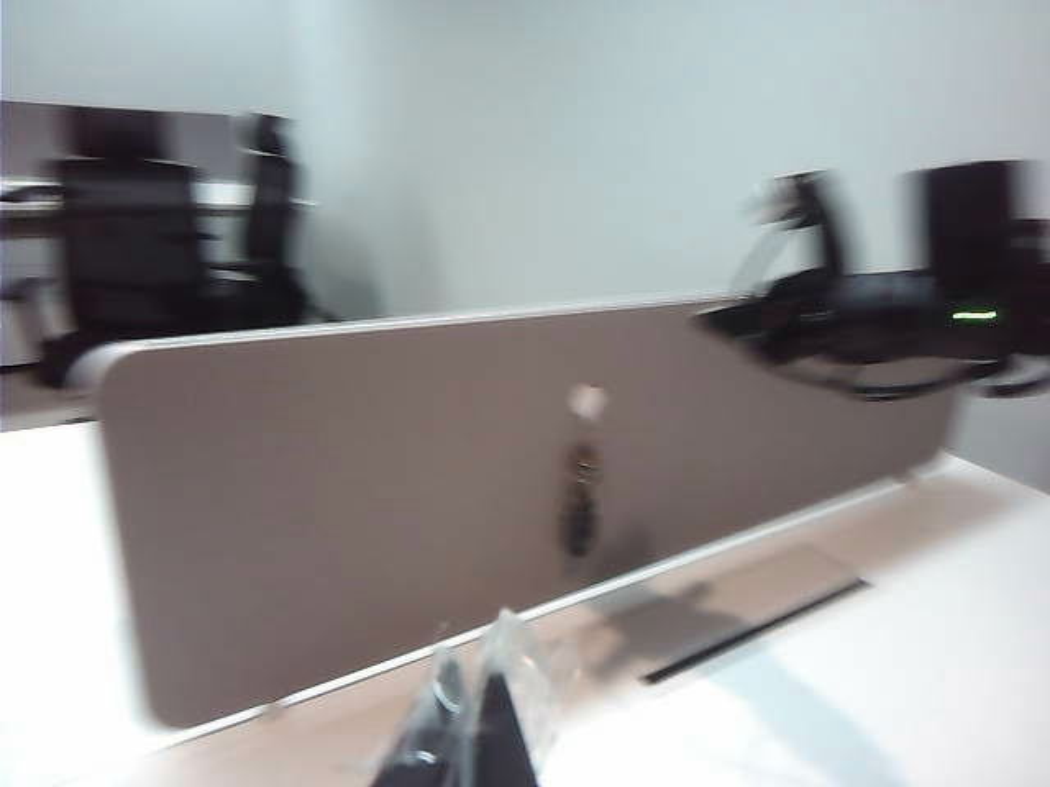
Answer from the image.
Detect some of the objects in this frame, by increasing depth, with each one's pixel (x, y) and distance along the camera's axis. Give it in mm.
- brown desk divider panel: [297, 509], 580 mm
- dark keychain: [581, 510], 758 mm
- white desk: [935, 673], 765 mm
- black office chair: [132, 264], 2514 mm
- black office chair: [278, 295], 3063 mm
- white desk: [210, 197], 3447 mm

